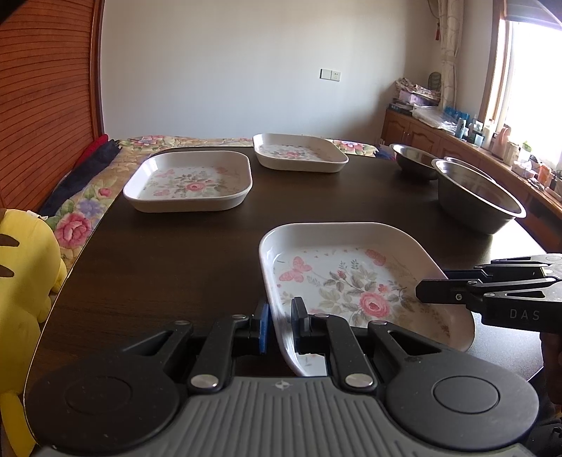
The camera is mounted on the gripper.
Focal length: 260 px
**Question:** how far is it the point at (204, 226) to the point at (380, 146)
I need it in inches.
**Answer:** 86.3 inches

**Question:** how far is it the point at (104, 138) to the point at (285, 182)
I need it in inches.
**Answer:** 43.8 inches

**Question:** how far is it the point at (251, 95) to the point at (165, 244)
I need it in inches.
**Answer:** 78.6 inches

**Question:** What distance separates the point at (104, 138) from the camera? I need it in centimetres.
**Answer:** 93.9 centimetres

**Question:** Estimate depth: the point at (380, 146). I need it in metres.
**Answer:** 2.056 metres

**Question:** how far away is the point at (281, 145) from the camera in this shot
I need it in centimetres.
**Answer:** 47.3 centimetres

